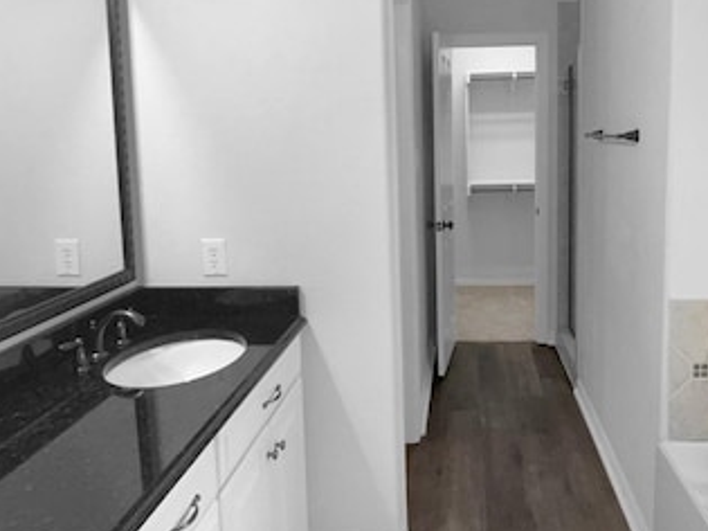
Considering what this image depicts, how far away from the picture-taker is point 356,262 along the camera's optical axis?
2208 mm

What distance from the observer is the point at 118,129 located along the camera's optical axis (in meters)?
2.19

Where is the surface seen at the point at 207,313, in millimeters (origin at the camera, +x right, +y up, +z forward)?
(-457, -154, 2291)

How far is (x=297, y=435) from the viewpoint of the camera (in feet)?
7.23

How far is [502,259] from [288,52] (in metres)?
4.88

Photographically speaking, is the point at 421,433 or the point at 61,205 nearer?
the point at 61,205

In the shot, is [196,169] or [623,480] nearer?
[196,169]

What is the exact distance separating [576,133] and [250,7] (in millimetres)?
2505

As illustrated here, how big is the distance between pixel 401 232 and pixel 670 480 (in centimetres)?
124

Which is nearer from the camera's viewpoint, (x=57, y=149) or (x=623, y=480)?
(x=57, y=149)

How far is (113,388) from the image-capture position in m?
1.68

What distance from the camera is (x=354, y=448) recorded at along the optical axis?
2318 mm

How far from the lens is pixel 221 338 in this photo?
2.12 m

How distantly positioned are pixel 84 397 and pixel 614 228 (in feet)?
6.79

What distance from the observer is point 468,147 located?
21.5ft

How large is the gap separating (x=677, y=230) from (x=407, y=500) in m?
1.53

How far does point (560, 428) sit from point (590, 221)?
1046 mm

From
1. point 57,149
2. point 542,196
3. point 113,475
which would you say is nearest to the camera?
point 113,475

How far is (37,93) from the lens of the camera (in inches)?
74.4

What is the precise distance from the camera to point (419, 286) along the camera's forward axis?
349 centimetres

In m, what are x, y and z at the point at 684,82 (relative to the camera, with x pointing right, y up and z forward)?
(0.99, 0.55, 1.95)

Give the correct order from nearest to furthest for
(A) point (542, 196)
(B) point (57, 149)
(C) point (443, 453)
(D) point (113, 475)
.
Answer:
(D) point (113, 475)
(B) point (57, 149)
(C) point (443, 453)
(A) point (542, 196)

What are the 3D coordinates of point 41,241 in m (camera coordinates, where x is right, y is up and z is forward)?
(-0.80, 0.06, 1.89)
